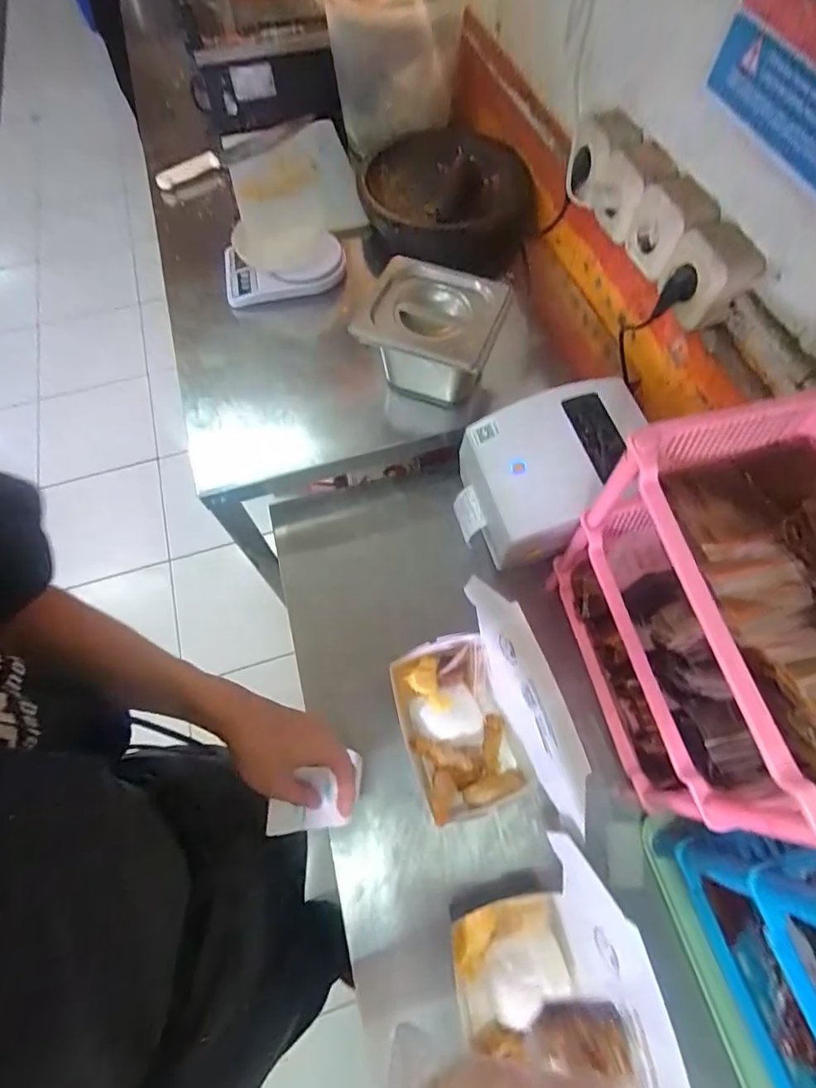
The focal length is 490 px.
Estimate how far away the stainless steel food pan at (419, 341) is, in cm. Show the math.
Endpoints: (360, 305), (489, 357)
Physical size ≈ 20.1 cm
Size in pixels = √((489 - 360)² + (357 - 305)²) = 139 px
Distance from the camera = focal length × physical size / size in pixels = 490 × 20.1 / 139 = 70.9 cm
